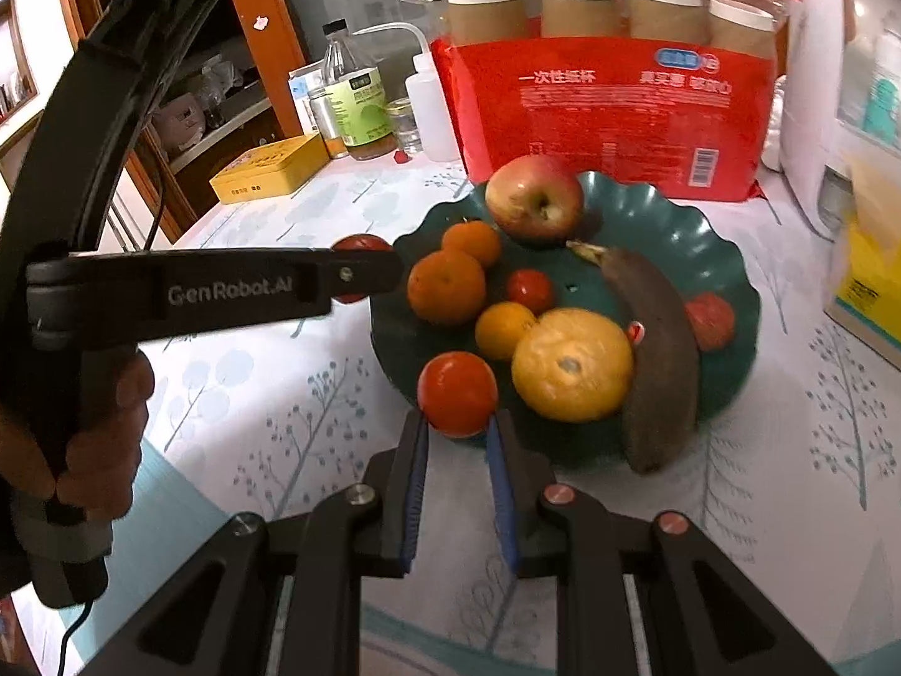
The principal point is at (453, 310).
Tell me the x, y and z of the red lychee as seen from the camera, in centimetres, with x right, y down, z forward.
(13.3, 0.0, 16.8)
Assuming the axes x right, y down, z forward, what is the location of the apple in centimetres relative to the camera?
(5.0, -8.0, 23.3)
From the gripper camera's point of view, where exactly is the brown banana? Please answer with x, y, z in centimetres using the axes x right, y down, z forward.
(9.2, 1.2, 15.4)
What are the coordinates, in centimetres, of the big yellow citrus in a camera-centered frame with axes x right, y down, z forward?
(4.7, 1.8, 15.1)
